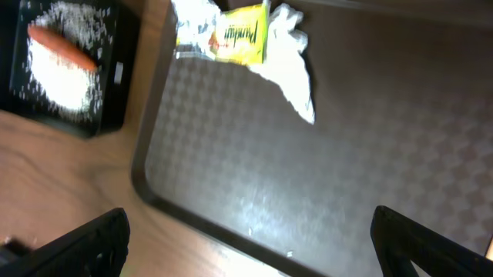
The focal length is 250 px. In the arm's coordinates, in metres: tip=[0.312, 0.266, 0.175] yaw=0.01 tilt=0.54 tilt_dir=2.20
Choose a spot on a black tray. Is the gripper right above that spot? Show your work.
Black tray: pixel (276, 181)
Spot straight below the gripper: (301, 171)
Gap right in the image ~ -0.027 m
Gap up in the image ~ -0.014 m
Image right, in the arm's axes = (cos(yaw), sin(yaw)) = (cos(0.01), sin(0.01)) = (1.000, 0.010)
Image up, in the arm's axes = (-sin(yaw), cos(yaw)) = (-0.010, 1.000)
Move = gap right * image right + gap up * image up = -0.027 * (1.000, 0.010) + (-0.014) * (-0.010, 1.000) = (-0.027, -0.014) m
New position = tip + move = (0.312, 0.266) + (-0.027, -0.014) = (0.285, 0.252) m
Distance to move = sqrt((-0.027)**2 + (-0.014)**2) = 0.030 m
Lined up (within 0.02 m)? 0.030 >= 0.02, so no
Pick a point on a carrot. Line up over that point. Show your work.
Carrot: pixel (54, 41)
Spot straight below the gripper: (301, 171)
Gap right in the image ~ -0.339 m
Gap up in the image ~ 0.169 m
Image right, in the arm's axes = (cos(yaw), sin(yaw)) = (cos(0.01), sin(0.01)) = (1.000, 0.010)
Image up, in the arm's axes = (-sin(yaw), cos(yaw)) = (-0.010, 1.000)
Move = gap right * image right + gap up * image up = -0.339 * (1.000, 0.010) + 0.169 * (-0.010, 1.000) = (-0.341, 0.166) m
New position = tip + move = (0.312, 0.266) + (-0.341, 0.166) = (-0.029, 0.432) m
Distance to move = sqrt((-0.341)**2 + 0.166**2) = 0.379 m
Already lined up (within 0.02 m)? 0.379 >= 0.02, so no
